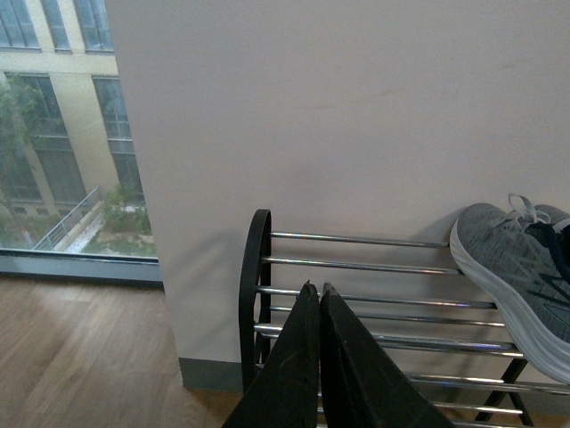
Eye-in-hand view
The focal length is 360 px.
What's the distance to point (302, 36) from the camera position?
=> 41.0 centimetres
Let me know the depth of point (363, 229).
=> 54.1 centimetres
What's the camera's distance to point (533, 115)?
=> 43.9 centimetres
Distance of point (188, 181) from camera < 20 centimetres? Write 1 for yes and 0 for no.
=> 0
Find the distance between point (188, 181) and point (398, 243).
=> 32.5 centimetres
From the camera's point of view, is point (320, 67) or point (398, 243) farther away?
=> point (398, 243)
